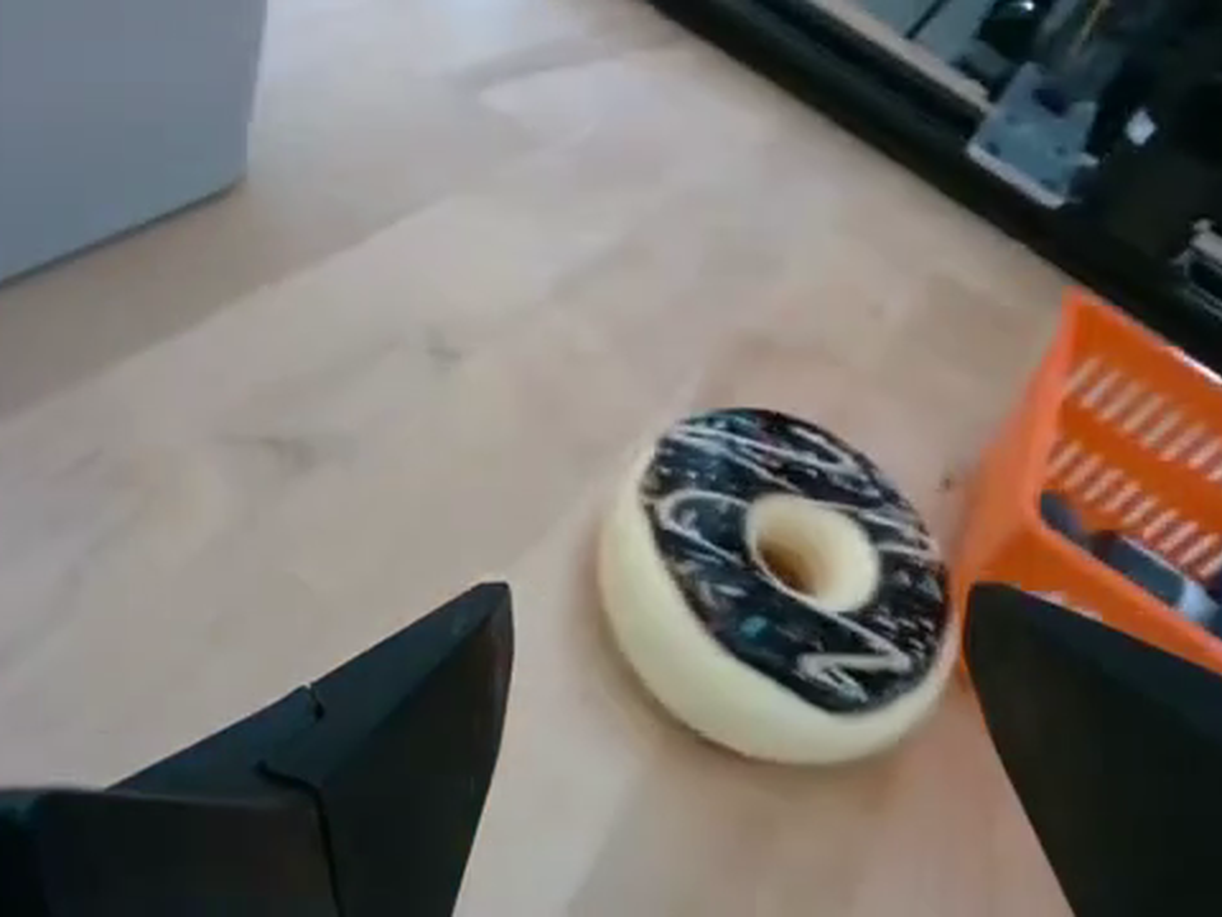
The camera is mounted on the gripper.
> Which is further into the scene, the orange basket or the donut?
the orange basket
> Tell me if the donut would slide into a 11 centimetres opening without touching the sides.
yes
